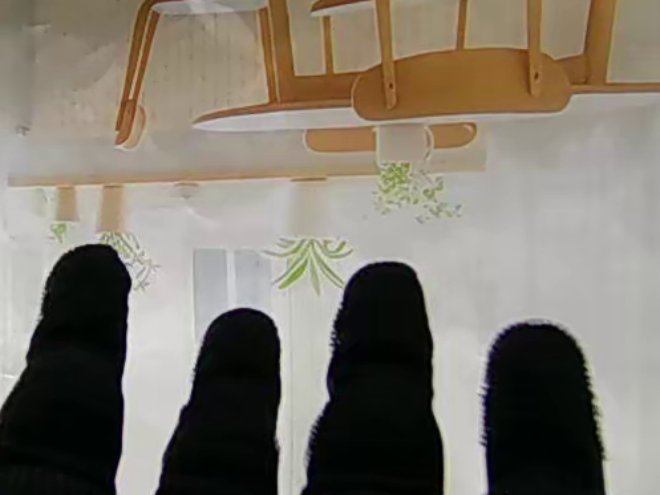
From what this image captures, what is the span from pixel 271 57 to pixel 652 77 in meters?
0.318

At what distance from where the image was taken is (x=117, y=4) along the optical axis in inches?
28.60

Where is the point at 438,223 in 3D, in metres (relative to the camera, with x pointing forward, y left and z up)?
(0.671, -0.091, 0.022)

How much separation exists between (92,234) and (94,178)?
0.059 m

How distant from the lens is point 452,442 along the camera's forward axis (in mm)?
676

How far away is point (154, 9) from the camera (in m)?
0.715

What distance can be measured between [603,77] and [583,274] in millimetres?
163

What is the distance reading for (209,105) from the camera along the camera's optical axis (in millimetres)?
702

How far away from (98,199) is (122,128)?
0.079m

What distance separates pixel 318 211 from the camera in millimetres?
681

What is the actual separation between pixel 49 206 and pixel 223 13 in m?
0.274

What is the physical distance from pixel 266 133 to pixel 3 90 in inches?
12.63

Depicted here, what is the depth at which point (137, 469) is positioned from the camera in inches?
28.87

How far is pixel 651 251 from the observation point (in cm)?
64.8

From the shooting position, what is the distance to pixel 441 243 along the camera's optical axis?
67.1 centimetres

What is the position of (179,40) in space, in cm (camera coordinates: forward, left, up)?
(70.9, 15.2, 20.9)

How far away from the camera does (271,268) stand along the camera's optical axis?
2.257ft

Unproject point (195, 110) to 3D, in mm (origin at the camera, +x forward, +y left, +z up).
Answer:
(704, 134, 135)
